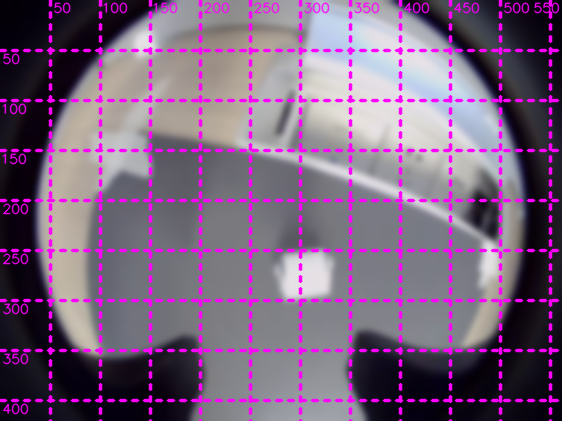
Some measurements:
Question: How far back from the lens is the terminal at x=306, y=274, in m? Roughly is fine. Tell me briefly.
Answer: 0.13 m, roughly.

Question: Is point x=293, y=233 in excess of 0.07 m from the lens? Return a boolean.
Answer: true

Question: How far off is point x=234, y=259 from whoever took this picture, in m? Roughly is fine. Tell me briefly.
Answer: The depth is 0.14 m.

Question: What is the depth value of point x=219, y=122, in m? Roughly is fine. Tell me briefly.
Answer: Roughly 0.15 m from the viewpoint.

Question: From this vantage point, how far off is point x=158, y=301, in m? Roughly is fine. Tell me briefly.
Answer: That's 0.13 m.

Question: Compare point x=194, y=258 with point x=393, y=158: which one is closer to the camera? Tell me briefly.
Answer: Looks like point x=194, y=258.

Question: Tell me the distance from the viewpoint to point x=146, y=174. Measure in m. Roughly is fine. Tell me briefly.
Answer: The depth is 0.14 m.

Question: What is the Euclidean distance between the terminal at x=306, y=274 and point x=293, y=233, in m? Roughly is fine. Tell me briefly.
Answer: About 0.02 m.

